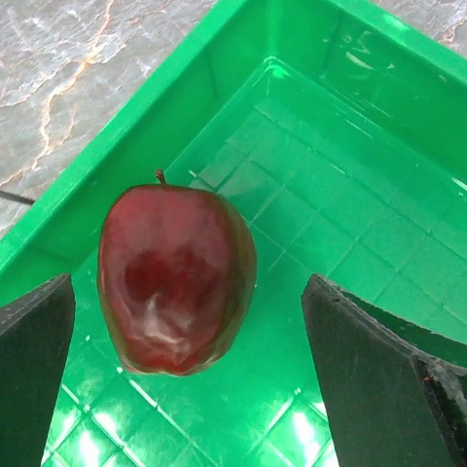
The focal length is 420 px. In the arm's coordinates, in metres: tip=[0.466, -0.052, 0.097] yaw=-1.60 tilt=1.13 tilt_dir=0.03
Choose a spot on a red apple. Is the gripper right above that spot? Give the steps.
Red apple: pixel (175, 253)
Spot straight below the gripper: (191, 285)
Gap right in the image ≈ -0.006 m
Gap up in the image ≈ 0.012 m
Image right, in the arm's axes = (cos(yaw), sin(yaw)) = (cos(-1.60), sin(-1.60)) = (-0.029, -1.000)
Image up, in the arm's axes = (-sin(yaw), cos(yaw)) = (1.000, -0.029)
Move = gap right × image right + gap up × image up = -0.006 × (-0.029, -1.000) + 0.012 × (1.000, -0.029) = (0.012, 0.006) m
Target = tip + move = (0.466, -0.052) + (0.012, 0.006) = (0.478, -0.046) m
Length of the move = √(0.012² + 0.006²) = 0.013 m
Lined up (within 0.02 m)? 0.013 < 0.02, so yes
